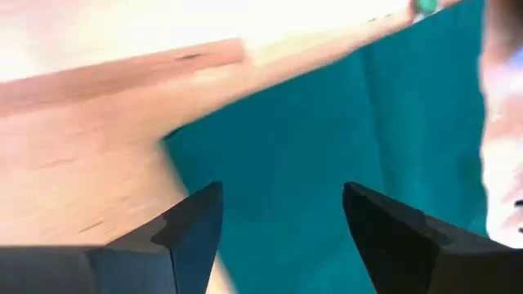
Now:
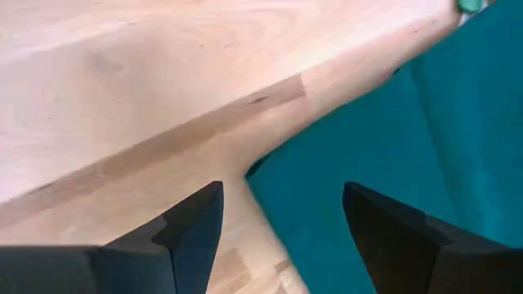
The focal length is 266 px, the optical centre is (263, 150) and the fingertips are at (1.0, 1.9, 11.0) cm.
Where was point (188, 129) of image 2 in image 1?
[100, 73]
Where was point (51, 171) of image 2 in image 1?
out of view
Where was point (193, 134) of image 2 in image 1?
[104, 81]
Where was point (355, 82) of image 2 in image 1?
[303, 58]
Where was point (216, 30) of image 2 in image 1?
out of view
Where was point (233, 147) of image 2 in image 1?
[151, 106]
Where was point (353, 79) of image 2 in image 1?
[302, 55]
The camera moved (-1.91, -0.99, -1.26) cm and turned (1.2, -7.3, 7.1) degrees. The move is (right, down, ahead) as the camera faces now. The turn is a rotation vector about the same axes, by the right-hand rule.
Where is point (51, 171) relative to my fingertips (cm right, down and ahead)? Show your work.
In image 1: out of view, so can't triangulate
Depth ~ 10.3 cm
Right of the camera = (x - centre x) * depth / focal length = (51 - 263) * 10.3 / 266 = -8.2 cm
Down from the camera = (y - centre y) * depth / focal length = (171 - 150) * 10.3 / 266 = 0.8 cm
From the fingertips = (right, down, depth) - fingertips = (-8.2, 0.8, 10.3) - (1.0, 1.9, 11.0) = (-9.2, -1.1, -0.7) cm
If I closed now, would that point be between the fingertips? no
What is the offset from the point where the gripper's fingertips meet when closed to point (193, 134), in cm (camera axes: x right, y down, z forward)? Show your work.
In image 1: (104, 81)
Lens distortion: small
With the camera's turn undone = (104, 81) rotated by (-1.2, 7.3, -7.1) degrees = (141, 108)
Shift in x = 141 - 193 = -52 px
Pixels from centre = 141 - 263 = -122 px
Depth = (focal length * move right - pixels from centre * move ahead) / shift = (266 * (-1.91) - (-122) * (-1.26)) / (-52) = (-508.06 - 153.72) / (-52) = -661.78 / (-52) = 12.7 cm
Right of the camera = (x - centre x) * depth / focal length = (193 - 263) * 12.7 / 266 = -3.3 cm
Down from the camera = (y - centre y) * depth / focal length = (134 - 150) * 12.7 / 266 = -0.8 cm
From the fingertips = (right, down, depth) - fingertips = (-3.3, -0.8, 12.7) - (1.0, 1.9, 11.0) = (-4.3, -2.7, 1.7) cm
If I closed now, would that point be between the fingertips? no
